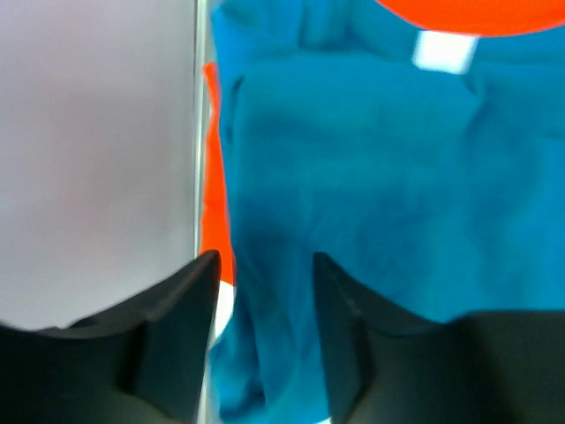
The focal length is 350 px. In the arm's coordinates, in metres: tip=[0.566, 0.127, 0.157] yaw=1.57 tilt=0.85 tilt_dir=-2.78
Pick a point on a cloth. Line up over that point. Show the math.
Cloth: pixel (422, 177)
Where the gripper would land: (272, 253)
Offset right in the image ≈ 0.062 m
Offset up in the image ≈ 0.035 m
Image right, in the arm's axes = (cos(yaw), sin(yaw)) = (cos(1.57), sin(1.57)) = (0.001, 1.000)
Image up, in the arm's axes = (-sin(yaw), cos(yaw)) = (-1.000, 0.001)
Move = offset right × image right + offset up × image up = 0.062 × (0.001, 1.000) + 0.035 × (-1.000, 0.001) = (-0.035, 0.062) m
New position = tip + move = (0.566, 0.127) + (-0.035, 0.062) = (0.531, 0.189) m
Length of the move = √((-0.035)² + 0.062²) = 0.071 m
Lined up before the move (within 0.02 m)? 0.071 ≥ 0.02, so no
